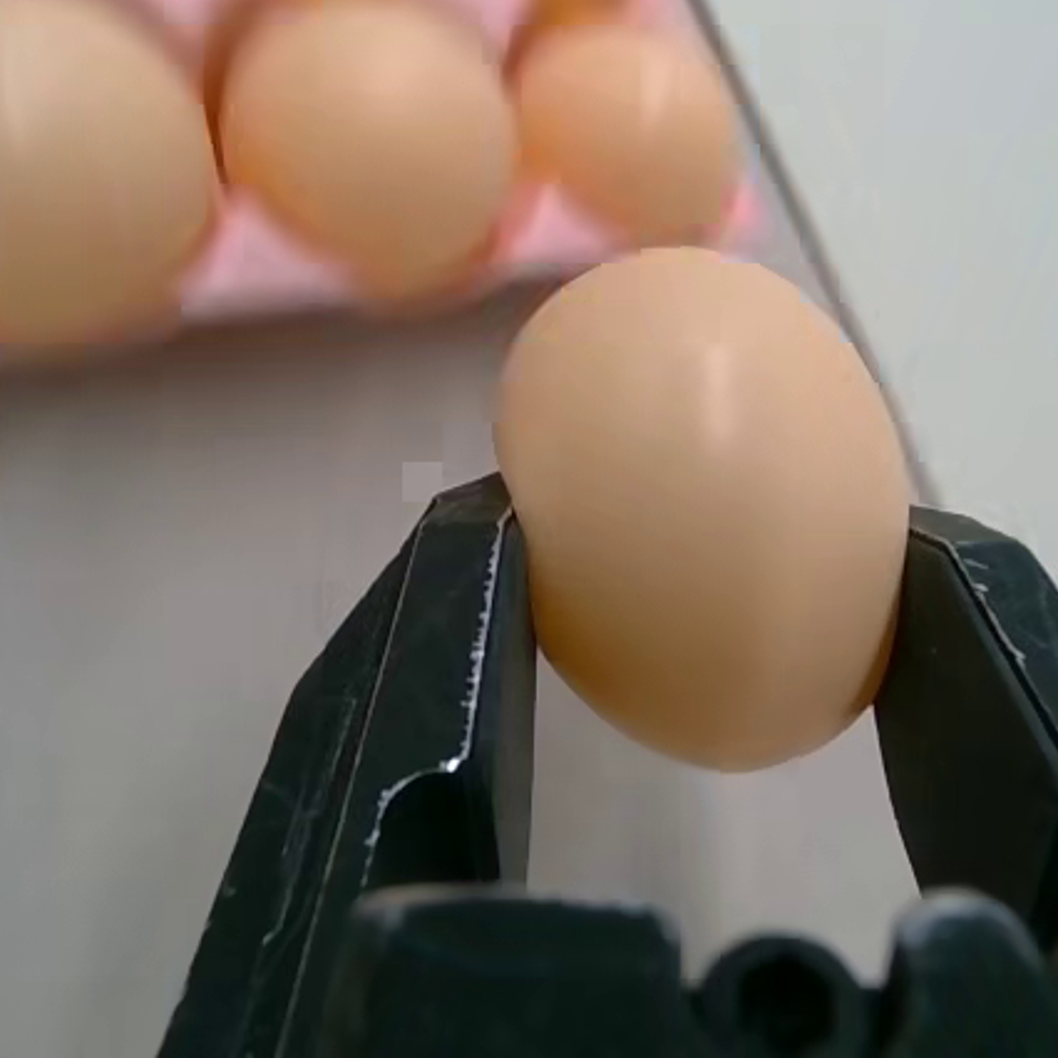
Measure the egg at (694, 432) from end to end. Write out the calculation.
Real span ≈ 4.8 cm
Edge pixels: (655, 253), (768, 762)
Span in the image = √((768 − 655)² + (762 − 253)²) = 521 px
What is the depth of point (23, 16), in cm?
10.1
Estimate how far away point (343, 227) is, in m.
0.121
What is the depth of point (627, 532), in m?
0.081
